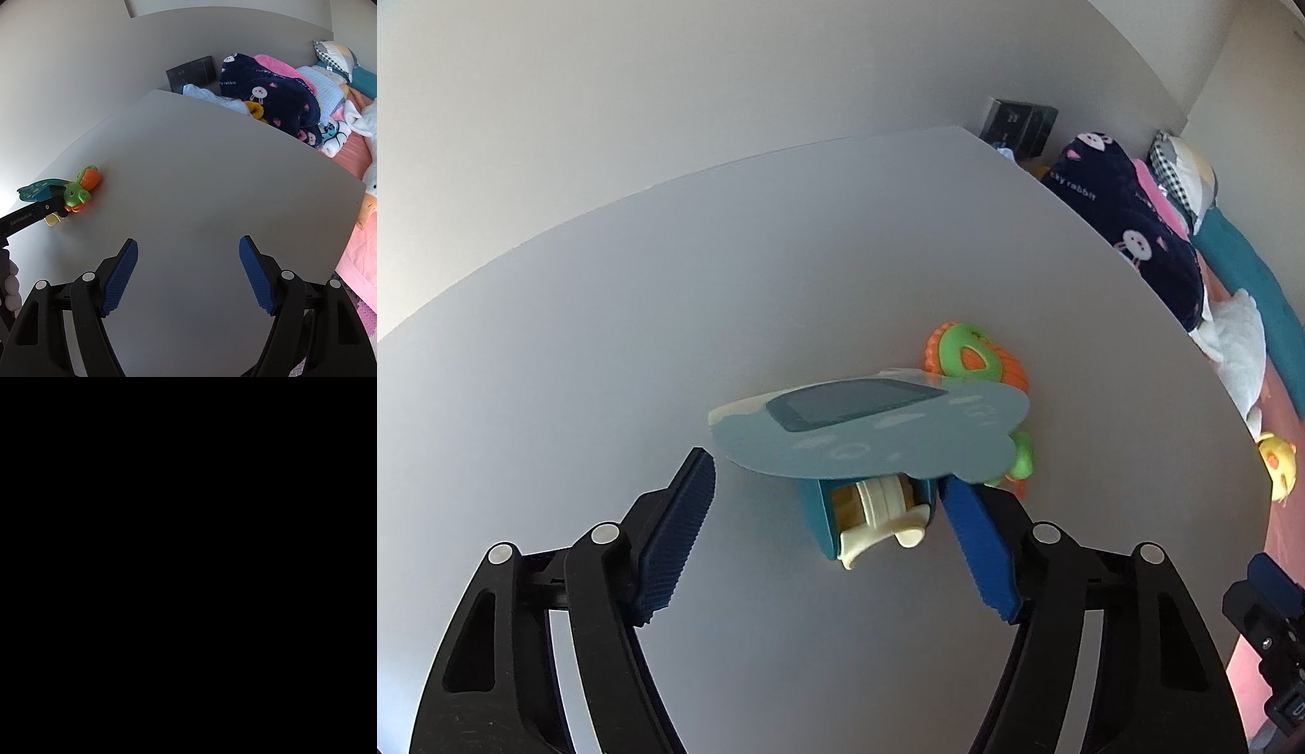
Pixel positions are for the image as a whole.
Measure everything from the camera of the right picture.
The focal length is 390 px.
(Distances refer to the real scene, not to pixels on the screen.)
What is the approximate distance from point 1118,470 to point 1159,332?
0.153 metres

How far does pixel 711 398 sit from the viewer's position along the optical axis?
0.466 feet

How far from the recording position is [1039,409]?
169 millimetres

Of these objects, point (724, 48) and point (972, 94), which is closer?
point (724, 48)

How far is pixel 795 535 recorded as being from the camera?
0.123m

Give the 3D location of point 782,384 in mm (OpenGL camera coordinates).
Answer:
(-23, -3, -151)

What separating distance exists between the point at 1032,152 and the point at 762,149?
416 millimetres

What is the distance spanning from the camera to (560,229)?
0.169 m

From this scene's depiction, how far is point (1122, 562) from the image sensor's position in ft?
0.217

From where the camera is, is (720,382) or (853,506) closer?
(853,506)

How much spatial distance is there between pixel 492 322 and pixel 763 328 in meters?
0.142

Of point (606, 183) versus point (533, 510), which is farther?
point (606, 183)

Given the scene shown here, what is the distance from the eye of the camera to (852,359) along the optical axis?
16.3 cm

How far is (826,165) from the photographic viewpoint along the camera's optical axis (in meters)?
0.236

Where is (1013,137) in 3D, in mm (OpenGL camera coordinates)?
(220, 296, -388)

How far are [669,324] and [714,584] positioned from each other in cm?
10.5

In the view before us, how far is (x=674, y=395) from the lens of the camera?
13.9 centimetres
